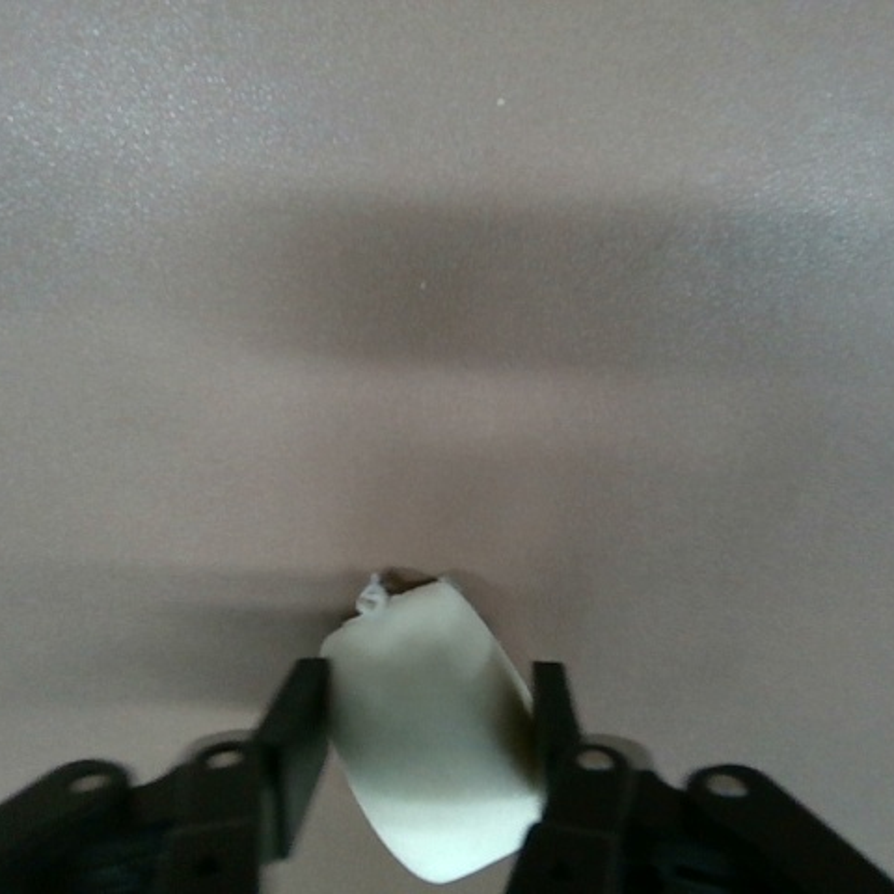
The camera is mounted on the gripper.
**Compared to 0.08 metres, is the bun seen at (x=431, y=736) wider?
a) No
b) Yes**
a) No

